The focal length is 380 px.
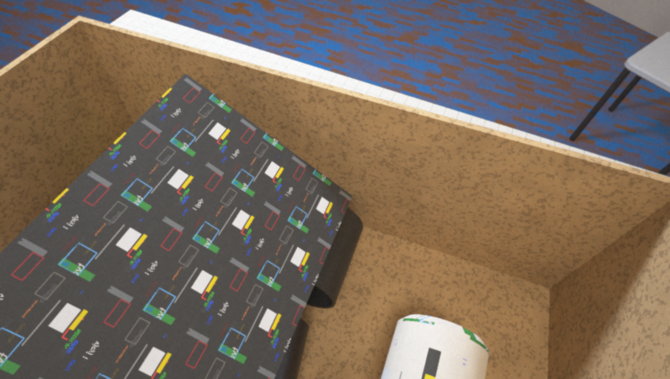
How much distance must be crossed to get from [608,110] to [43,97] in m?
2.486

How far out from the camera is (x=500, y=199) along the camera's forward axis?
38.5 cm

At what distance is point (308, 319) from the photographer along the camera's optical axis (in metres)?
0.442

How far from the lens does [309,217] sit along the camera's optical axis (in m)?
0.353

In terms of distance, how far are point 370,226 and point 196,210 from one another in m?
0.267

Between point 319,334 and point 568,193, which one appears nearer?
point 568,193

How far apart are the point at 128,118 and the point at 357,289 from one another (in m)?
0.377

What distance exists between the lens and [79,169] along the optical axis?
1.496ft

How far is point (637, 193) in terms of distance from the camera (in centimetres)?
32.3

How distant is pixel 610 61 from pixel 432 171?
264.0 cm

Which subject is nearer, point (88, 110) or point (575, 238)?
point (575, 238)

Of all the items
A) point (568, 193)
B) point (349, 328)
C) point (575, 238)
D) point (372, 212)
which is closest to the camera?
point (568, 193)

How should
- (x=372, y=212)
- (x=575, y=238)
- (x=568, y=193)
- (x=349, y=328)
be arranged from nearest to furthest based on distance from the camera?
1. (x=568, y=193)
2. (x=575, y=238)
3. (x=349, y=328)
4. (x=372, y=212)

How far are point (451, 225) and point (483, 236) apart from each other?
3.9 centimetres

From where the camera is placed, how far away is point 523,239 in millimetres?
422

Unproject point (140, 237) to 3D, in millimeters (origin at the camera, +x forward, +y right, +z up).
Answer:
(271, -140, -34)

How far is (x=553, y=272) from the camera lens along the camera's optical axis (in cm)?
44.9

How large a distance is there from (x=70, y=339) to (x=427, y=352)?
247 millimetres

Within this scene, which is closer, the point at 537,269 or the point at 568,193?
the point at 568,193

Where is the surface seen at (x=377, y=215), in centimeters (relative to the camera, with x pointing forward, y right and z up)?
(48.6, 5.4, -3.3)

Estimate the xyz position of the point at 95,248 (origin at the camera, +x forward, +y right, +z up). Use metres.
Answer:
(0.255, -0.161, -0.040)

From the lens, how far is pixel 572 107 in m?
2.073

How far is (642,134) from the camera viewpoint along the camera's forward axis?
6.477 feet
